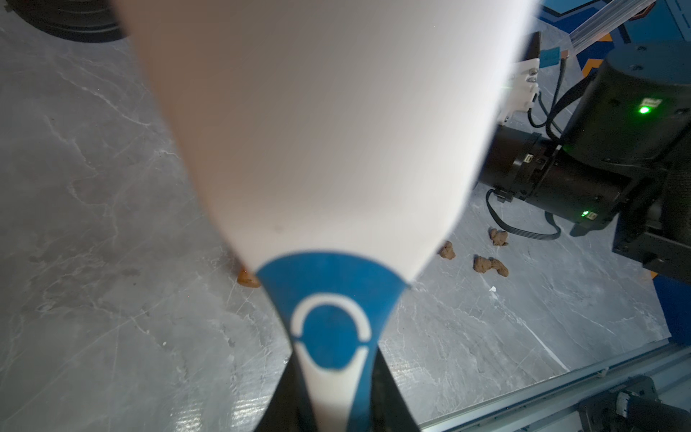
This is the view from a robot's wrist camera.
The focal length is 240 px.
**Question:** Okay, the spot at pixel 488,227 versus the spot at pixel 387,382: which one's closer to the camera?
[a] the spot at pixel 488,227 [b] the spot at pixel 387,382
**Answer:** [b] the spot at pixel 387,382

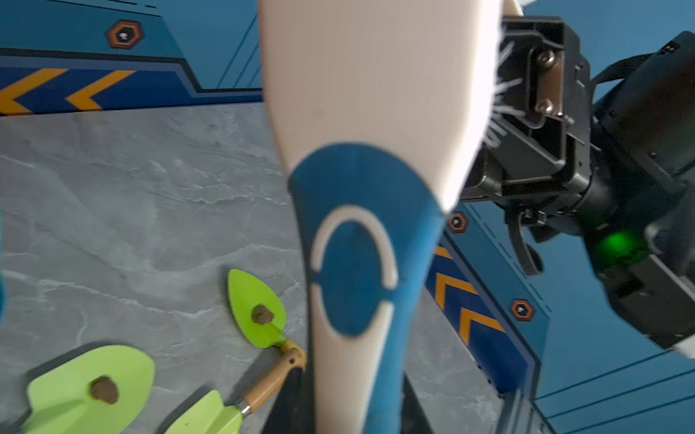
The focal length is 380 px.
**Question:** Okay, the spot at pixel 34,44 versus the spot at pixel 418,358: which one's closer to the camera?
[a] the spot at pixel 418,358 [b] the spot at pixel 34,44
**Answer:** [b] the spot at pixel 34,44

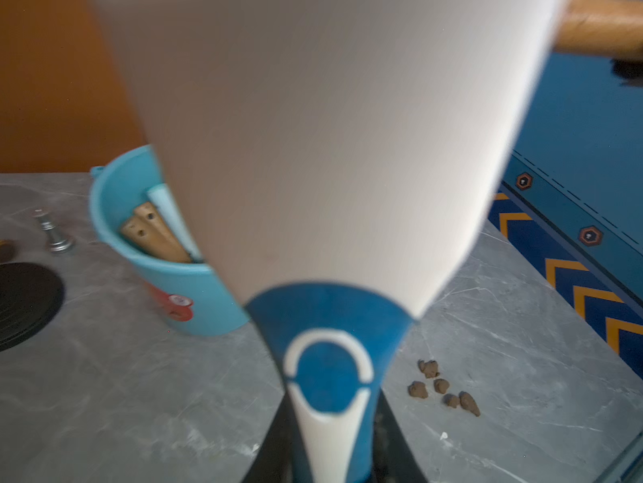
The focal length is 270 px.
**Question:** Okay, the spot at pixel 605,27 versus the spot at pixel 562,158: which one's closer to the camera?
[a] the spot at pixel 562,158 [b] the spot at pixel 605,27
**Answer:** [b] the spot at pixel 605,27

